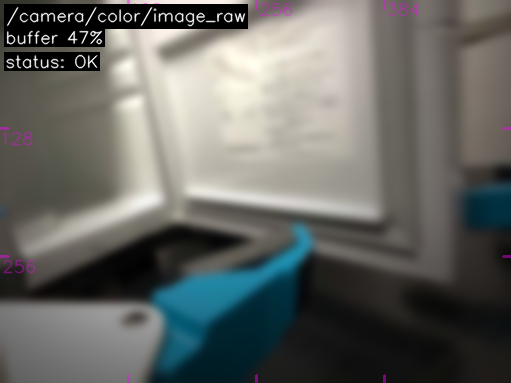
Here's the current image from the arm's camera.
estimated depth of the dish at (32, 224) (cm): 39
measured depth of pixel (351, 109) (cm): 25
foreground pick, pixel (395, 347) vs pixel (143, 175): pixel (395, 347)
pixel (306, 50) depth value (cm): 26
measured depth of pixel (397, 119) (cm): 23
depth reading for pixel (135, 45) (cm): 42
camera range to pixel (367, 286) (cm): 34
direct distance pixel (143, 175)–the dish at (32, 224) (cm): 14
